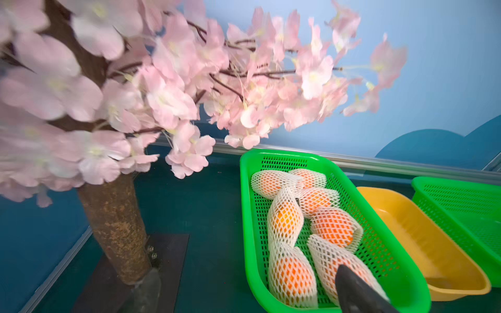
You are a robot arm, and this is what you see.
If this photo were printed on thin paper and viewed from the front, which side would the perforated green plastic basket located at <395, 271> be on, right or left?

Right.

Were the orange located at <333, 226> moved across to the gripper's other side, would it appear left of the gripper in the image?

Yes.

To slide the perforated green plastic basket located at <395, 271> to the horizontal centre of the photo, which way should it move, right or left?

Left.

